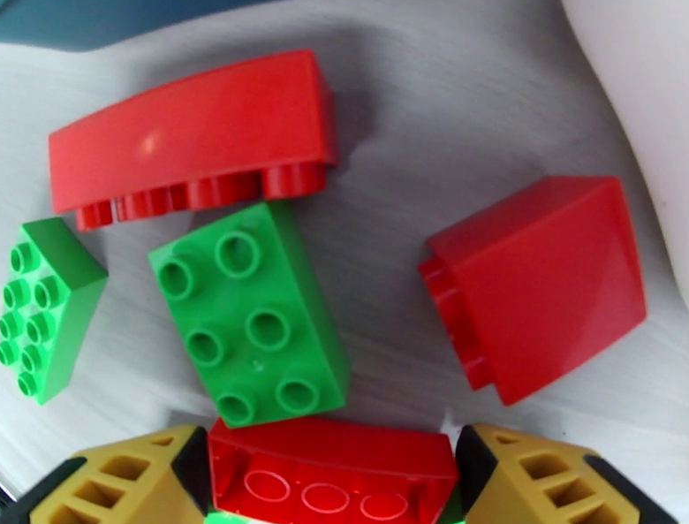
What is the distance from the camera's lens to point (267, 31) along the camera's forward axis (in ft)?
0.262

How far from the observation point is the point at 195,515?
7.2 centimetres

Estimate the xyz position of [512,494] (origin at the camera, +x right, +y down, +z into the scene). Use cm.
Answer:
(3.4, 4.6, 5.7)

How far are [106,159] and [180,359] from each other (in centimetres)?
6.6

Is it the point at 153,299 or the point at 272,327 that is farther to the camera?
the point at 153,299

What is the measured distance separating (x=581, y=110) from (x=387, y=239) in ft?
0.213

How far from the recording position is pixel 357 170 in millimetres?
86

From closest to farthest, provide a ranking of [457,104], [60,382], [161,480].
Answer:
[161,480] → [457,104] → [60,382]

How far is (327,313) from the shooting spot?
90 millimetres

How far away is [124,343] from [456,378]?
0.103 meters

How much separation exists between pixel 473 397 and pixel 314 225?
6.4 cm

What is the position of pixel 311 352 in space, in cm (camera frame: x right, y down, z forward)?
(-0.7, 1.9, 7.6)

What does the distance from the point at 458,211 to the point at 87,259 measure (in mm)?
109

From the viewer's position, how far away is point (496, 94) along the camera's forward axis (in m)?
0.079

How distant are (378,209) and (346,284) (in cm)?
2.0

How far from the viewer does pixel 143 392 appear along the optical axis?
0.351ft

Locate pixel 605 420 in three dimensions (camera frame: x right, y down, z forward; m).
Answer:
(0.091, 0.055, 0.094)

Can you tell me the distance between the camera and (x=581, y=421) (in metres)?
0.095

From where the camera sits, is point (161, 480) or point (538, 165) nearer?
point (161, 480)

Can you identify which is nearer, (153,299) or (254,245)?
(254,245)

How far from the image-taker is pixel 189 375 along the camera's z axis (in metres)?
0.103

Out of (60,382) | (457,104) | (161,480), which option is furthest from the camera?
(60,382)

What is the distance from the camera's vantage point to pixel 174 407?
107 millimetres
